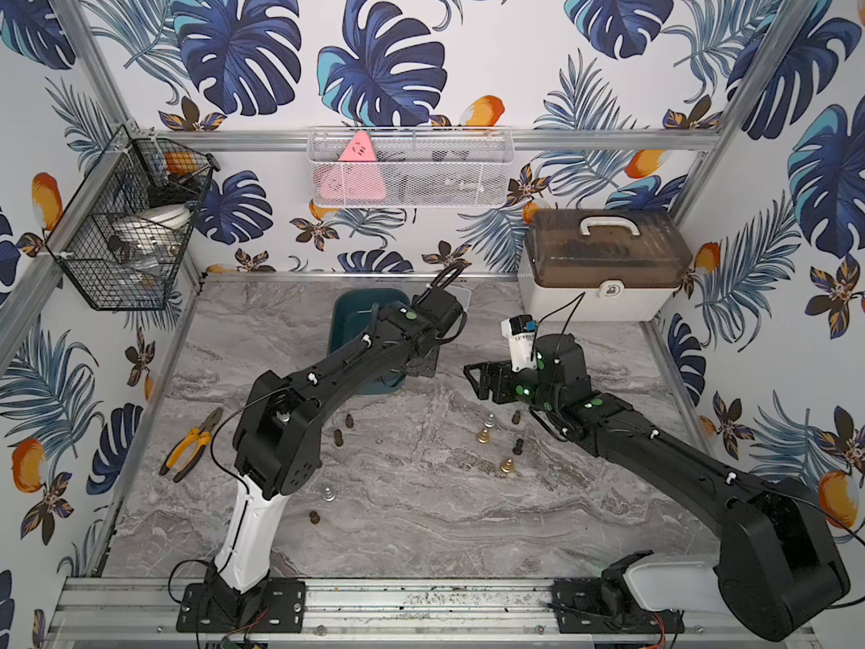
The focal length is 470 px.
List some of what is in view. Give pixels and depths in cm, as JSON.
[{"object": "pink triangle item", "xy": [360, 180], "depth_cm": 90.1}, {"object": "black wire basket", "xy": [123, 237], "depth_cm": 82.8}]
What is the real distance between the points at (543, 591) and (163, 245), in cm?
89.8
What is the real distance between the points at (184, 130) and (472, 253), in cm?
72.1
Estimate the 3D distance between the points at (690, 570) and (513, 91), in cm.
82.7
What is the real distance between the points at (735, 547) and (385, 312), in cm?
46.7
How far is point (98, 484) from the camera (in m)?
0.88
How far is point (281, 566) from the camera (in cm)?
80.5
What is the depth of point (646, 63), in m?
0.85
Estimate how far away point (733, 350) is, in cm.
92.1
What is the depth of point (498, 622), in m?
0.75
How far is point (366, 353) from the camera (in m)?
0.60
